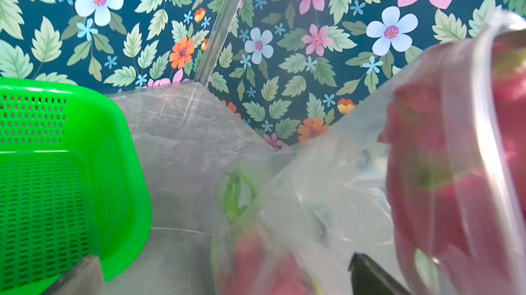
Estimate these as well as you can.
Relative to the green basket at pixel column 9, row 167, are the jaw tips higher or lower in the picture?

lower

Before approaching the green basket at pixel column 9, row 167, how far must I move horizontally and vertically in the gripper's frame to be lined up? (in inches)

11.7 in to the left, then 4.7 in down

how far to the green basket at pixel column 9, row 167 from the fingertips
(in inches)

around 15.3 in

